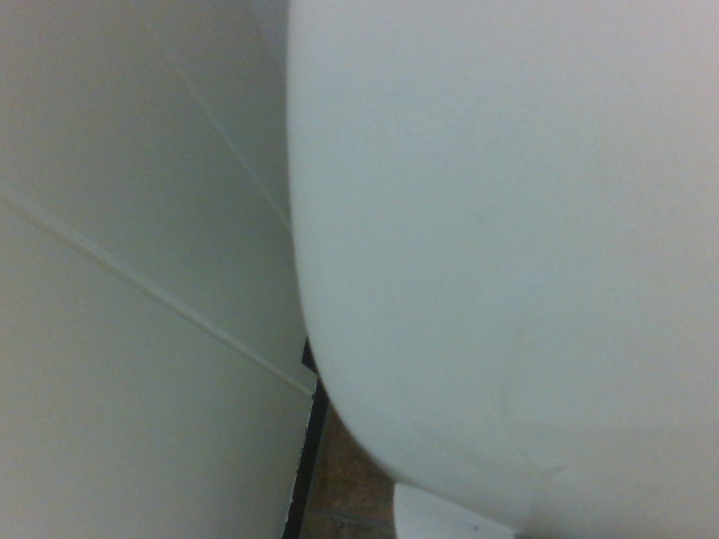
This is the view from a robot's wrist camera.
* **estimated 3D distance, the surface at (380, 246) to the surface at (430, 183):** 13 mm
* **camera-to-surface at (4, 211) distance:** 283 mm
* **Euclidean distance the surface at (10, 340) to the surface at (234, 78):** 209 mm
* **the surface at (430, 183) z distance from camera:** 135 mm
